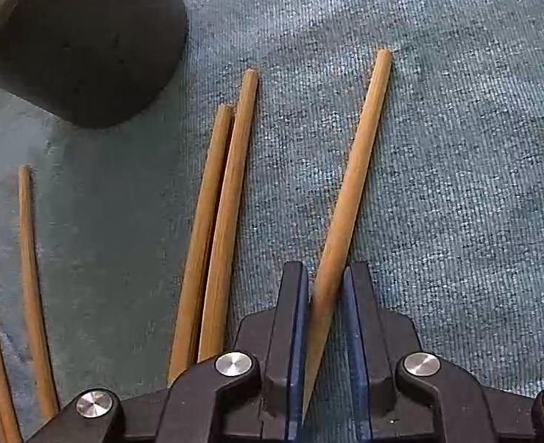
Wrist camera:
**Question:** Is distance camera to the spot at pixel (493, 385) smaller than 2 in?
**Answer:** No.

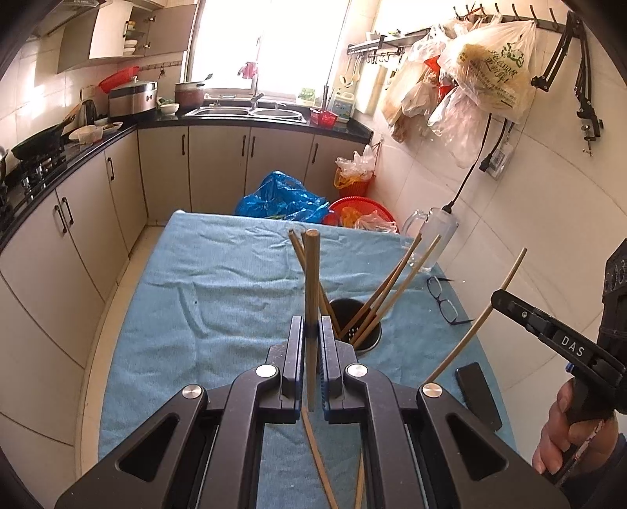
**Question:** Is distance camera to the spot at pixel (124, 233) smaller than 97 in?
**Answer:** Yes.

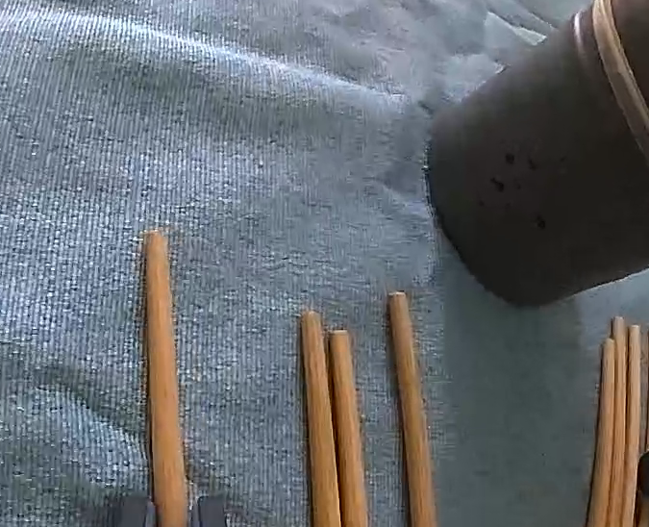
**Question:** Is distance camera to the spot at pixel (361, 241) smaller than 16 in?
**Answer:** Yes.

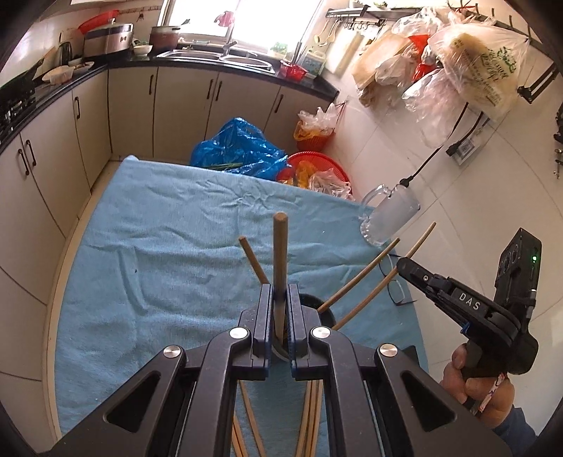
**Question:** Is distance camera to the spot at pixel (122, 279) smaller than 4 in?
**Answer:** No.

